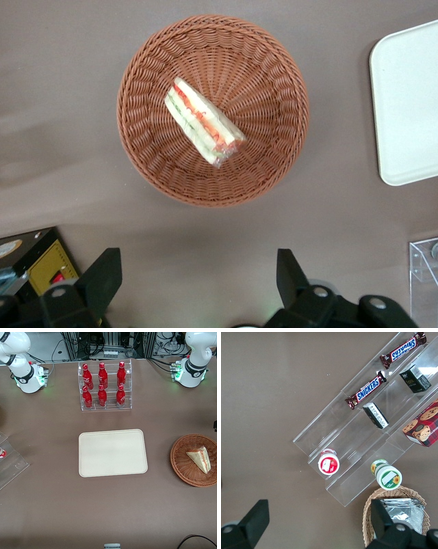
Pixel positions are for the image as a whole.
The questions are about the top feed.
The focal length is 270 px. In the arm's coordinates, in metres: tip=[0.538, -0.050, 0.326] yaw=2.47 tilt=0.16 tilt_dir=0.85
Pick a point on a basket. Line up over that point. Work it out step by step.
Basket: pixel (147, 164)
Spot straight below the gripper: (211, 161)
Error right in the image ≈ -0.111 m
Error up in the image ≈ -0.033 m
Image right, in the arm's axes = (cos(yaw), sin(yaw)) = (cos(2.47), sin(2.47)) = (-0.783, 0.622)
Image up, in the arm's axes = (-sin(yaw), cos(yaw)) = (-0.622, -0.783)
Move = error right * image right + error up * image up = -0.111 * (-0.783, 0.622) + (-0.033) * (-0.622, -0.783) = (0.107, -0.043) m
New position = tip + move = (0.538, -0.050) + (0.107, -0.043) = (0.645, -0.093) m
Length of the move = sqrt(0.107^2 + (-0.043)^2) = 0.115 m
Lined up before the move (within 0.02 m)? 0.115 >= 0.02, so no
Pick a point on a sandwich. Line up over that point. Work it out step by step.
Sandwich: pixel (204, 122)
Spot straight below the gripper: (211, 161)
Error right in the image ≈ -0.011 m
Error up in the image ≈ 0.044 m
Image right, in the arm's axes = (cos(yaw), sin(yaw)) = (cos(2.47), sin(2.47)) = (-0.783, 0.622)
Image up, in the arm's axes = (-sin(yaw), cos(yaw)) = (-0.622, -0.783)
Move = error right * image right + error up * image up = -0.011 * (-0.783, 0.622) + 0.044 * (-0.622, -0.783) = (-0.019, -0.041) m
New position = tip + move = (0.538, -0.050) + (-0.019, -0.041) = (0.519, -0.091) m
Length of the move = sqrt((-0.019)^2 + (-0.041)^2) = 0.045 m
Lined up before the move (within 0.02 m)? 0.045 >= 0.02, so no
